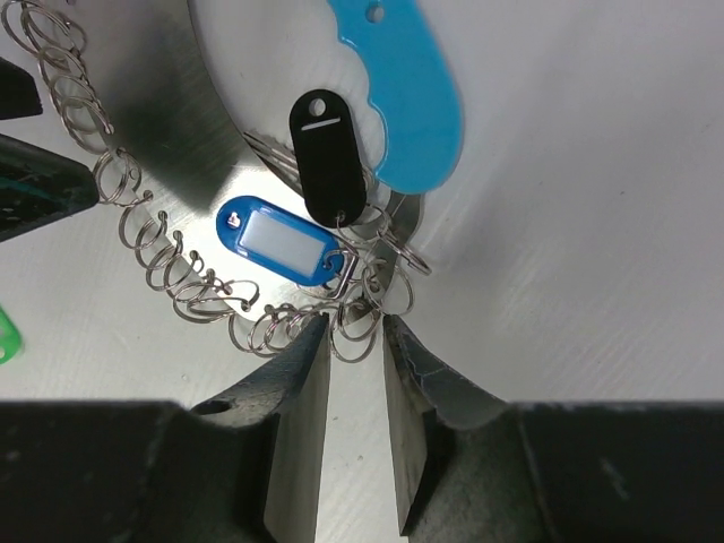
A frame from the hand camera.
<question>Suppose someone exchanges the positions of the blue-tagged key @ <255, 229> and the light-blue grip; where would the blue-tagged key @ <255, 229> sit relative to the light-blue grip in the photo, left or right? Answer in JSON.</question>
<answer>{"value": "right"}</answer>
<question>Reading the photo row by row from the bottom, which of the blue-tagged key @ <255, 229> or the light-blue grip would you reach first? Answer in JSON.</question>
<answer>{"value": "the blue-tagged key"}</answer>
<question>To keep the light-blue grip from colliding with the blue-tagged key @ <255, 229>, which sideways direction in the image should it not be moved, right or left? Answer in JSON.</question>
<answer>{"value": "left"}</answer>
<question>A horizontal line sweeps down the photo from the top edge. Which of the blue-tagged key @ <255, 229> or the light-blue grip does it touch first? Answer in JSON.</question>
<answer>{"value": "the light-blue grip"}</answer>
